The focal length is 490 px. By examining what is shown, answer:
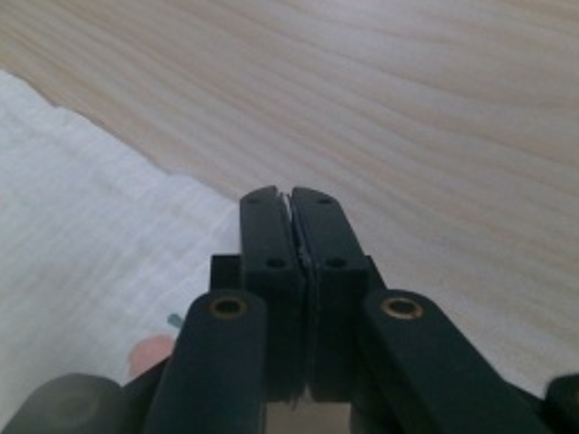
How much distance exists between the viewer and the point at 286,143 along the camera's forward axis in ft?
0.533

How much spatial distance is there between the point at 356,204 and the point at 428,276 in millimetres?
29

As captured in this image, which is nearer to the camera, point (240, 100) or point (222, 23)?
point (240, 100)

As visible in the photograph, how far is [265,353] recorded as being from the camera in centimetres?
6.2

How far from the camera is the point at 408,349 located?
64mm

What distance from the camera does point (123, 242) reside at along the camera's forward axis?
0.502 ft

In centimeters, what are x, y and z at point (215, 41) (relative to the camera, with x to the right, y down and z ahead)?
(-3.0, -7.1, 19.5)

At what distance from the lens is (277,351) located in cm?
8.1

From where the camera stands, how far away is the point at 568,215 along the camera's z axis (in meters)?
0.135

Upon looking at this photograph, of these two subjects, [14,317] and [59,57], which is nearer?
[14,317]

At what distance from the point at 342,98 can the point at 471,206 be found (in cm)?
5.7

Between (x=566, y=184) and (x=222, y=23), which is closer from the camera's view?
(x=566, y=184)

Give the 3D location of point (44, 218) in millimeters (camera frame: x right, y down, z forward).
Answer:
(-85, 0, 163)

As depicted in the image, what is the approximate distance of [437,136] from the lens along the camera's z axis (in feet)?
0.506

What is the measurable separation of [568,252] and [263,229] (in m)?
0.085

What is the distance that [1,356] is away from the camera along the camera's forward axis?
0.455 feet

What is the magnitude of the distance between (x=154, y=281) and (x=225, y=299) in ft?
0.256

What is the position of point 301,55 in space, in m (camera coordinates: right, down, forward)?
(0.004, -0.060, 0.183)

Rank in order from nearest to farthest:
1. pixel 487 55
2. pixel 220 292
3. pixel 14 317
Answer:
pixel 220 292 → pixel 14 317 → pixel 487 55

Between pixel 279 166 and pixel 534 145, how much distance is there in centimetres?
7.4

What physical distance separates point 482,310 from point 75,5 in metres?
0.222

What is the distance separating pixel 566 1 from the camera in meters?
0.174

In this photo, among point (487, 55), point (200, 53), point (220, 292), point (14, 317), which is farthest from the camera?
point (200, 53)
